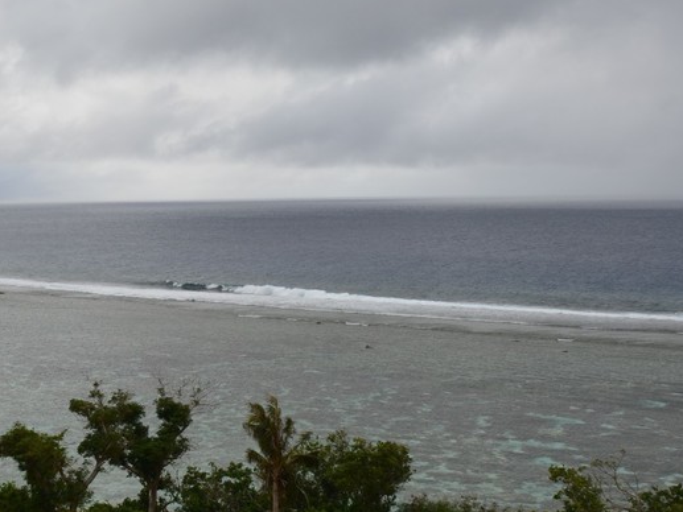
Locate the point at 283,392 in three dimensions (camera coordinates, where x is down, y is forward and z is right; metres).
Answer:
(9.15, 61.82, -4.24)

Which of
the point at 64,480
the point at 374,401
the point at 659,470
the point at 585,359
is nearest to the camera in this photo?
the point at 64,480

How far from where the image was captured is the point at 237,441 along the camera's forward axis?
51384mm

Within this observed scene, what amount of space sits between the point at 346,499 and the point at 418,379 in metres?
27.0

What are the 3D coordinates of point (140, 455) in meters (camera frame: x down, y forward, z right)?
(8.42, 37.79, -8.50)

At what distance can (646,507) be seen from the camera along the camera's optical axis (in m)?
42.0

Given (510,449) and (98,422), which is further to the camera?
(510,449)

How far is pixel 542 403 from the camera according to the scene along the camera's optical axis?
62.5m

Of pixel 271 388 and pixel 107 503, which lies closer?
pixel 107 503

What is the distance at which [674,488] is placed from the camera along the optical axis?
135 ft

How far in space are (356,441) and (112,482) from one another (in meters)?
13.3

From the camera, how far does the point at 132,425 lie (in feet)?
130

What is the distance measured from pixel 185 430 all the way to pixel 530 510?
18.8 m

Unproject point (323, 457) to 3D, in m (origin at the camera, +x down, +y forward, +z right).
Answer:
(8.78, 41.02, -1.11)

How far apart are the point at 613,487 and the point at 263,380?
25570 millimetres

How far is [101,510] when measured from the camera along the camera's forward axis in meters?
35.6

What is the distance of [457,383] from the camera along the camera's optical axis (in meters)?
66.9

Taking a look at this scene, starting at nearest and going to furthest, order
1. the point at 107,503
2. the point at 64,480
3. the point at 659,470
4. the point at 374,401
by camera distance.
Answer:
the point at 64,480
the point at 107,503
the point at 659,470
the point at 374,401

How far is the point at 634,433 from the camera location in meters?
56.3

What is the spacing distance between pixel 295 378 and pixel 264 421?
35.5 metres

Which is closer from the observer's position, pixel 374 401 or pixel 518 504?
pixel 518 504

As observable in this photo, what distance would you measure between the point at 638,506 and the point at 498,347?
125ft

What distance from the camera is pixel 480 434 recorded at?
183 ft
